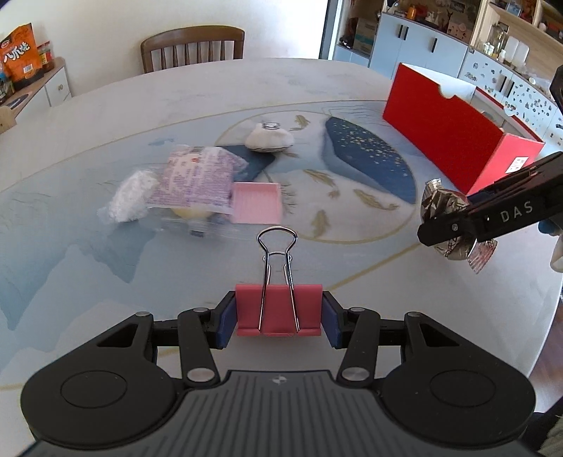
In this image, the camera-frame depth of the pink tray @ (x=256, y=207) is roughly 23.6 cm.
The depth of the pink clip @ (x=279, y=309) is 13.8 cm.
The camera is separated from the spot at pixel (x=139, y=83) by 43.8 cm.
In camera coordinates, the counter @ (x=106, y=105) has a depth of 37.2 cm.
